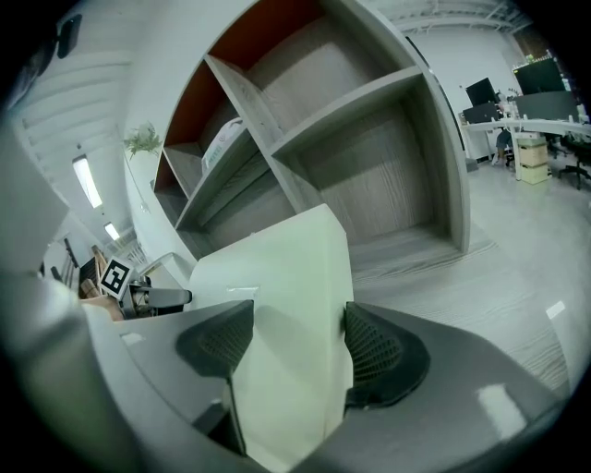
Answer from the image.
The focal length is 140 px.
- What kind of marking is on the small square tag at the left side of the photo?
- It has a black-and-white blocky pattern, like a fiducial marker.
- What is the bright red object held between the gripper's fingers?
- The held object is pale greenish-white, not bright red.
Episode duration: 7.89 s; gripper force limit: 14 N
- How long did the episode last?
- The episode lasted 7.89 s.
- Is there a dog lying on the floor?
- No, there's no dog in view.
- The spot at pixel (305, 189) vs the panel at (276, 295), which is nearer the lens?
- The panel at (276, 295)
